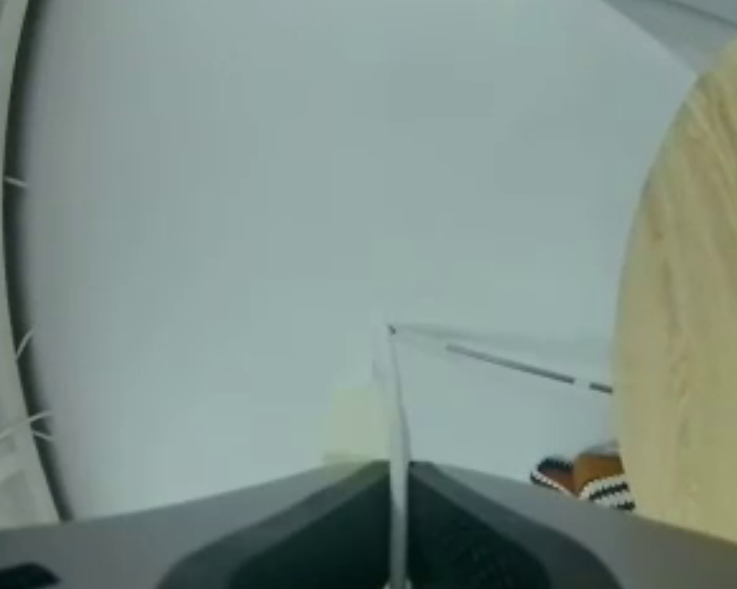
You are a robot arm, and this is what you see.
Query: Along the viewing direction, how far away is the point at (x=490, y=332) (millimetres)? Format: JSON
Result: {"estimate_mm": 923}
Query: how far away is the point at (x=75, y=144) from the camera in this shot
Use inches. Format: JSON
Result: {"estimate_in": 44.2}
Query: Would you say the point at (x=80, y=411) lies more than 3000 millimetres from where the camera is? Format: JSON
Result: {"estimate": false}
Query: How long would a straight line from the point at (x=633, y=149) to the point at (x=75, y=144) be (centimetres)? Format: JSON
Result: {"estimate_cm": 168.3}
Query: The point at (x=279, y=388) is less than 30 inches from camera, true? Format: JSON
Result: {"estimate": false}
